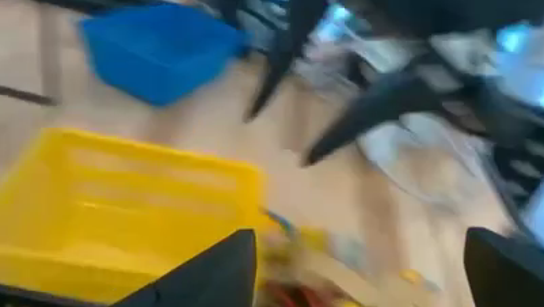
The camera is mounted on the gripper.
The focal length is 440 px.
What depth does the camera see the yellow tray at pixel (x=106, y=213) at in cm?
About 34.2 cm.
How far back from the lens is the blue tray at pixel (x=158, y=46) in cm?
About 57.6 cm.
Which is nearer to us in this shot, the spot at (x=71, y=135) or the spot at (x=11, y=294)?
The spot at (x=11, y=294).
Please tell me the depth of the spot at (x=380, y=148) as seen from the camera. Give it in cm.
About 46.9 cm.
